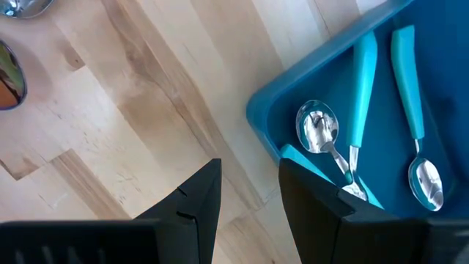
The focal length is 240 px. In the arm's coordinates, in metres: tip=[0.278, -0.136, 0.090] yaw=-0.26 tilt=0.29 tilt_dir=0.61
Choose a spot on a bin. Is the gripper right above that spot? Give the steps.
Bin: at (330, 84)
Spot straight below the gripper: (224, 137)
Offset right in the picture ~ 0.097 m
Offset up in the picture ~ 0.045 m
Picture right, in the arm's axes = (cos(yaw), sin(yaw)) = (cos(-0.26), sin(-0.26)) = (0.966, -0.257)
Picture up, in the arm's axes = (-sin(yaw), cos(yaw)) = (0.257, 0.966)
Move = offset right * picture right + offset up * picture up = 0.097 * (0.966, -0.257) + 0.045 * (0.257, 0.966) = (0.105, 0.019) m
Goal = tip + move = (0.278, -0.136) + (0.105, 0.019) = (0.383, -0.117) m
Length of the move = sqrt(0.105**2 + 0.019**2) = 0.107 m
Lined up (within 0.02 m)? 0.107 >= 0.02, so no
